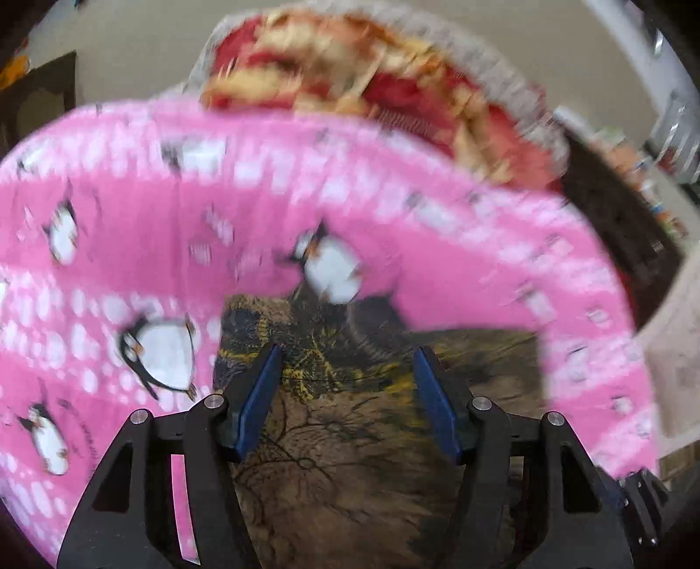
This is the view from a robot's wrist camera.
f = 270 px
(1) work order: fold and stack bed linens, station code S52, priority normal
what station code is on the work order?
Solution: the station code is S52.
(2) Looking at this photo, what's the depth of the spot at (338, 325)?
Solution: 13.5 cm
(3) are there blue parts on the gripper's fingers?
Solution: yes, both fingers have blue pads on their inner sides.
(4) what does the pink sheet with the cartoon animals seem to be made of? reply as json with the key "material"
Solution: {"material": "fabric"}
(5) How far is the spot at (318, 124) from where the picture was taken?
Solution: 23.2 cm
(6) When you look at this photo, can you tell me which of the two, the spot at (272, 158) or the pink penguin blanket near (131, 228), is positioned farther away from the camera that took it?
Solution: the spot at (272, 158)
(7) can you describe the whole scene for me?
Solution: a gripper with two black fingers and blue pads is held over a dark brown patterned cloth, which lies on a pink sheet printed with cartoon penguins. behind that there's a bundle of red and cream fabric, with a plain wall further back. the picture is a bit blurry in places.
